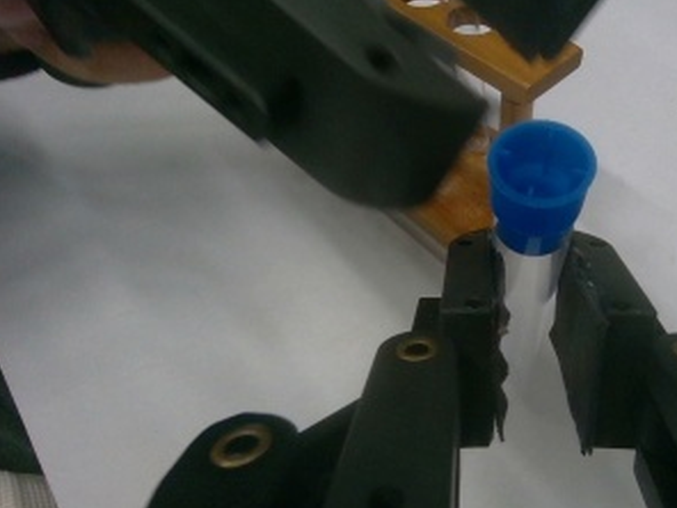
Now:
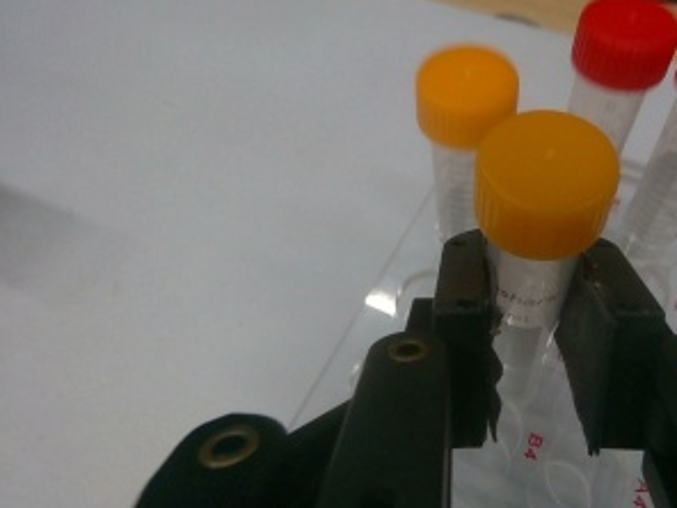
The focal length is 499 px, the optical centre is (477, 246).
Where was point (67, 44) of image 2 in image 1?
[589, 36]
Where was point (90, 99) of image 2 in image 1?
[616, 88]
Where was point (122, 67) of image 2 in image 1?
[637, 67]
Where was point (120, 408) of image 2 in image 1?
out of view
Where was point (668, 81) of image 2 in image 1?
out of view
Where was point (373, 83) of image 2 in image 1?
out of view
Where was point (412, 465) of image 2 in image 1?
on the gripper
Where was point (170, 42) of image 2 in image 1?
[673, 55]
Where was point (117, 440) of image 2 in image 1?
out of view
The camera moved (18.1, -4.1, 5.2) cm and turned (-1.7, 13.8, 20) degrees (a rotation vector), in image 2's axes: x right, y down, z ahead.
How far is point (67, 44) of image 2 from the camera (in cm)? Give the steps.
Same point in image 1: (589, 36)
Lens distortion: small
Corrected for the turn = (589, 36) rotated by (1.7, -13.8, -20) degrees = (389, 15)
Parallax in x = 389 − 67 = 322 px
Pixels from centre = 389 − 477 = -88 px
Depth = (focal length × move right − pixels from centre × move ahead) / parallax = (499 × 18.1 − (-88) × 5.2) / 322 = (9031.9 − (-457.6)) / 322 = 9489.5 / 322 = 29.5 cm
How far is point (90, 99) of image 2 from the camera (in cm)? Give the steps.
Same point in image 1: (616, 88)
Lens distortion: small
Corrected for the turn = (616, 88) rotated by (1.7, -13.8, -20) degrees = (432, 59)
Parallax in x = 432 − 90 = 342 px
Pixels from centre = 432 − 477 = -45 px
Depth = (focal length × move right − pixels from centre × move ahead) / parallax = (499 × 18.1 − (-45) × 5.2) / 342 = (9031.9 − (-234)) / 342 = 9265.9 / 342 = 27.1 cm
